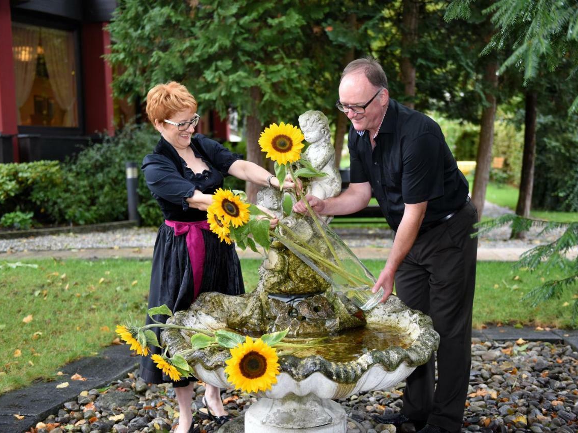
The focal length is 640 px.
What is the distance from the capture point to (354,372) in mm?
2447

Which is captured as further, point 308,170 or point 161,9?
point 161,9

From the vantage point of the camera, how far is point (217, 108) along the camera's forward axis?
28.7 ft

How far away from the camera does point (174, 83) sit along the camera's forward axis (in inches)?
125

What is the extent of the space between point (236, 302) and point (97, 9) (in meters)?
11.8

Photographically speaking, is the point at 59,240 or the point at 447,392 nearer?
the point at 447,392

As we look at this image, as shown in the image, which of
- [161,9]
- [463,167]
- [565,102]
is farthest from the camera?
[463,167]

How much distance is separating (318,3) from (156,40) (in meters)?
2.42

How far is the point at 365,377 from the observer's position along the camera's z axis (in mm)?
2493

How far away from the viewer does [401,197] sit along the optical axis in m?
3.19

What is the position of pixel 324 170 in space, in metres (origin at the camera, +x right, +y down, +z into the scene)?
(0.16, -0.21, 2.93)

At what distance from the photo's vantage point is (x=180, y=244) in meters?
3.34

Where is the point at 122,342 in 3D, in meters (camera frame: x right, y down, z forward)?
(-1.30, 0.99, 5.07)

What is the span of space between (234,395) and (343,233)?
6915 mm

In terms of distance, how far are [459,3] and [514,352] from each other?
9.84ft

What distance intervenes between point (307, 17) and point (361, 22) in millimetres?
1409

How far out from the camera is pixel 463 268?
3.29 metres

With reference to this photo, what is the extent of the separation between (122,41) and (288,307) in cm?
766

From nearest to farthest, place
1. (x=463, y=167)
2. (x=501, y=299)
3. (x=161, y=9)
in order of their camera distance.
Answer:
(x=501, y=299)
(x=161, y=9)
(x=463, y=167)

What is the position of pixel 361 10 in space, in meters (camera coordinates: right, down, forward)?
(0.96, -2.72, 8.52)

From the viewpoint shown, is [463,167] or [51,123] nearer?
[51,123]

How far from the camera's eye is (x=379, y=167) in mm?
3191

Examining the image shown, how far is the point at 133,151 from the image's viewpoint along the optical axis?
12.0m
